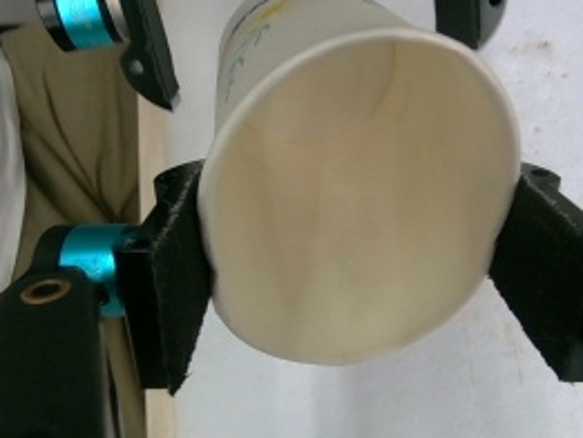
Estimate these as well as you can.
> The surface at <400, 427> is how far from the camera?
Roughly 223 mm from the viewpoint.
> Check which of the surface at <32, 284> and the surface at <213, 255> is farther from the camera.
The surface at <213, 255> is more distant.
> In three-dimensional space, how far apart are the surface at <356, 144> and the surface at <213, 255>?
It's about 74 mm.
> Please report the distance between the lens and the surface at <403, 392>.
226 mm, roughly.
